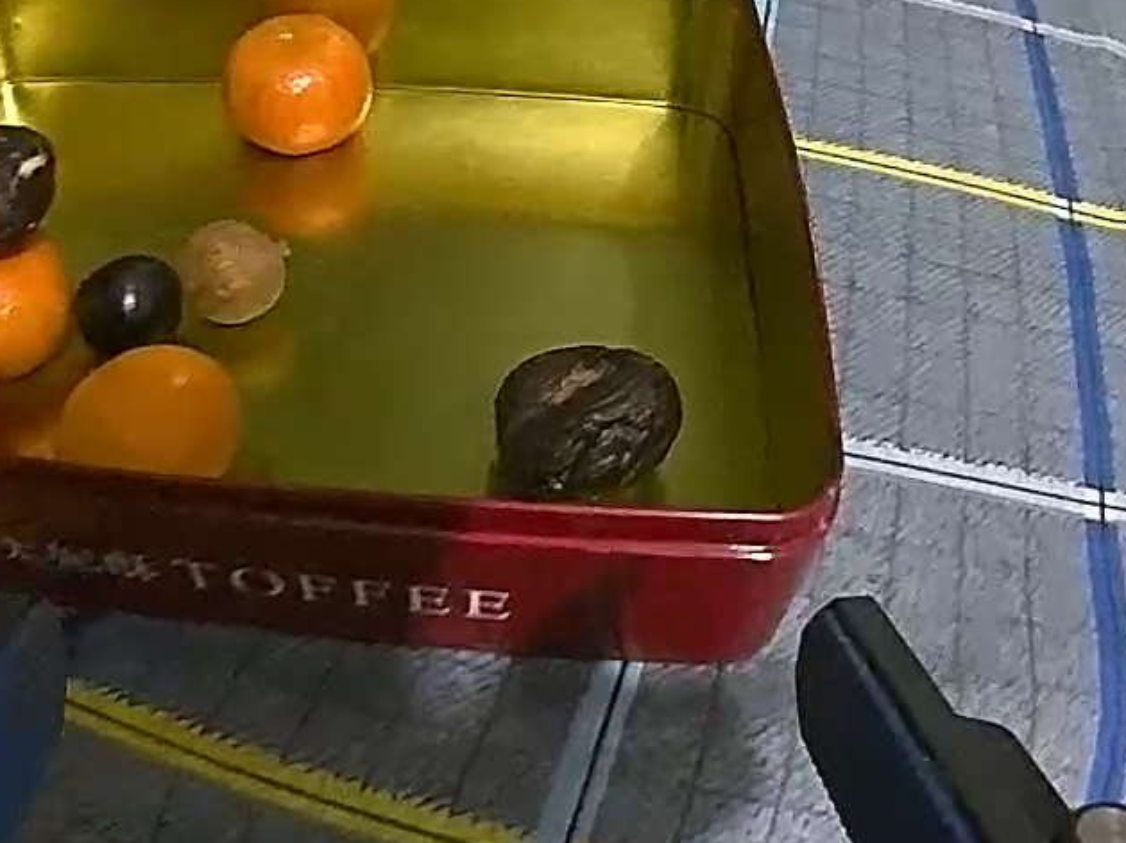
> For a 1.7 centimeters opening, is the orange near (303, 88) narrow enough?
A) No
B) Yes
A)
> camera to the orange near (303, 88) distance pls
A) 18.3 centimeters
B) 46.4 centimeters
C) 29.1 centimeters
C)
